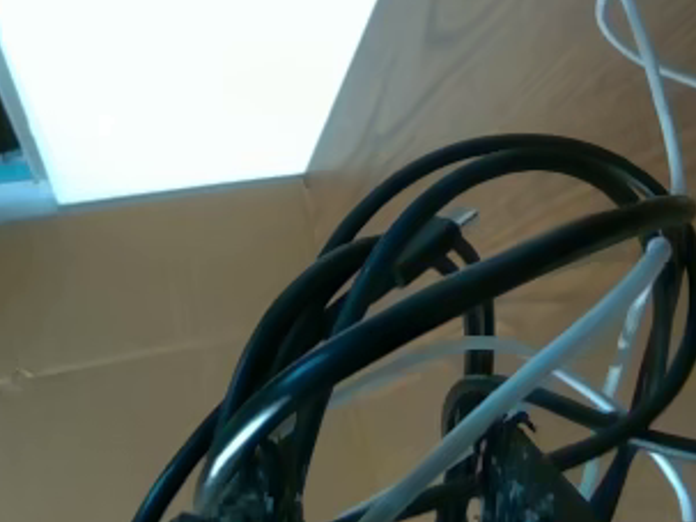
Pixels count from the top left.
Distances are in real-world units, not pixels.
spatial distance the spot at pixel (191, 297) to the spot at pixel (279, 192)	8 inches
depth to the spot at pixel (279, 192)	44 inches
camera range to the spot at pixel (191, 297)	41 inches
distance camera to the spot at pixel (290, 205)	44 inches
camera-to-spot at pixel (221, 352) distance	40 inches
